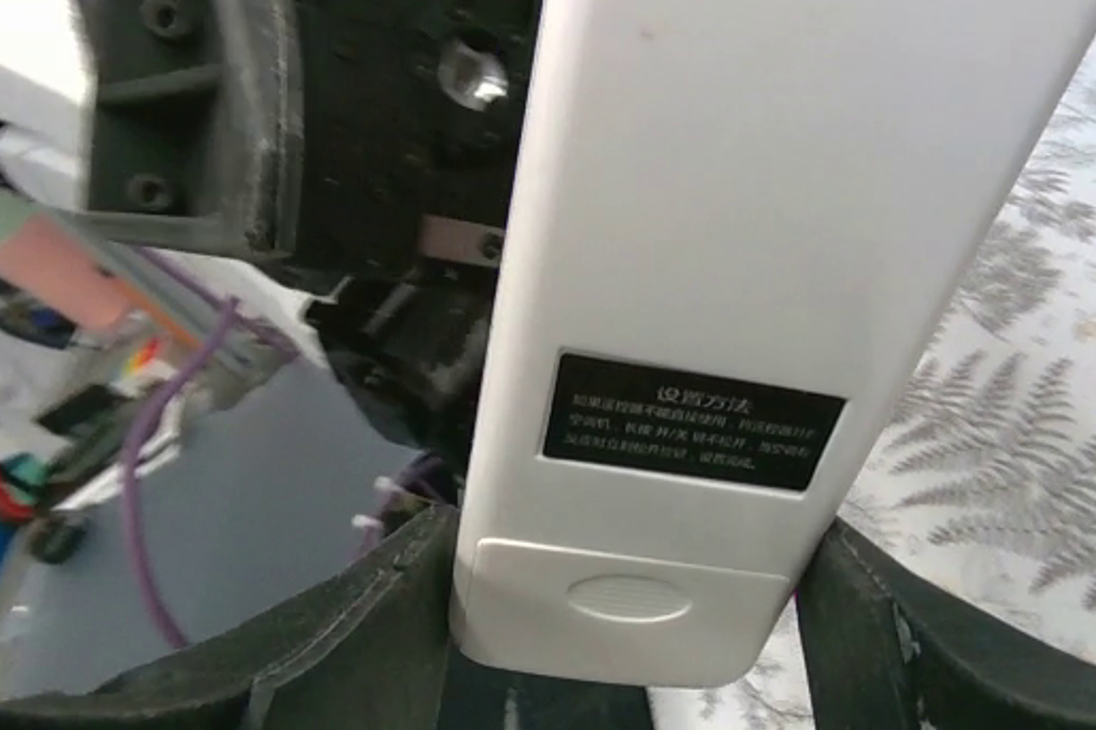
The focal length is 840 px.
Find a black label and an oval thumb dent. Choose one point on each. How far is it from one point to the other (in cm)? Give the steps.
Black label: at (690, 418), depth ≈ 11.3 cm
Oval thumb dent: at (626, 586), depth ≈ 12.8 cm
Difference across the image ≈ 2.7 cm
Depth difference = 12.8 − 11.3 = 1.5 cm
Distance = √(difference across the image² + depth difference²) = √(2.7² + 1.5²) = 3.1 cm
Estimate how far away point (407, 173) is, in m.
0.17
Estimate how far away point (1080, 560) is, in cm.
31.1
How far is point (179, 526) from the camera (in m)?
0.65
